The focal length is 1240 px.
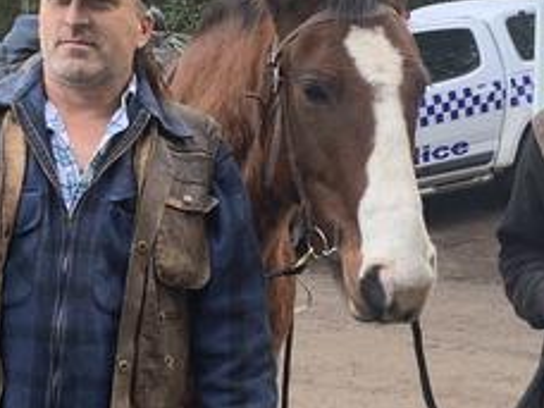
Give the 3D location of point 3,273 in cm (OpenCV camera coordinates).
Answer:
(-48, 12, 216)

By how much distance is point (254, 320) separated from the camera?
231cm

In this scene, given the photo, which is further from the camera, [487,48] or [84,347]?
[487,48]

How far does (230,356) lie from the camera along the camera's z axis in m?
2.31

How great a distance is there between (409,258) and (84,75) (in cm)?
103

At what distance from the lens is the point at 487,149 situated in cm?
1216

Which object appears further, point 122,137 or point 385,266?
point 385,266

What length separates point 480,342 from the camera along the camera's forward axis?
842 centimetres

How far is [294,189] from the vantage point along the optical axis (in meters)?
3.42

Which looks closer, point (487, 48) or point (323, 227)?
point (323, 227)

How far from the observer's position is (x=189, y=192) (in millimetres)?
2230

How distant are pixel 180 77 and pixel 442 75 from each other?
833 cm

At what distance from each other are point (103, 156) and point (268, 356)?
0.49 m

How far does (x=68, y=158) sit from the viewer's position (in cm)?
223

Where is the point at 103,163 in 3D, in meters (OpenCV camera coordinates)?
(-0.30, -0.07, 2.21)

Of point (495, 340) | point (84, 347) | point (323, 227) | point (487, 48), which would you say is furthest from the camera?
point (487, 48)

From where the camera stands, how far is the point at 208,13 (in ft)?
13.2

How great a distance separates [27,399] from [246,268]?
47 centimetres

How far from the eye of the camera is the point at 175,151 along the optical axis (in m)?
2.26

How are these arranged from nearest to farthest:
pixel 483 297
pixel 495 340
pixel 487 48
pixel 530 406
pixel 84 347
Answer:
pixel 84 347
pixel 530 406
pixel 495 340
pixel 483 297
pixel 487 48

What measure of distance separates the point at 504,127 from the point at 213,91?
8.81 m

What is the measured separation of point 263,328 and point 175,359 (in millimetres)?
196

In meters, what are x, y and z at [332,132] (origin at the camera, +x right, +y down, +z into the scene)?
(0.15, -0.18, 3.19)
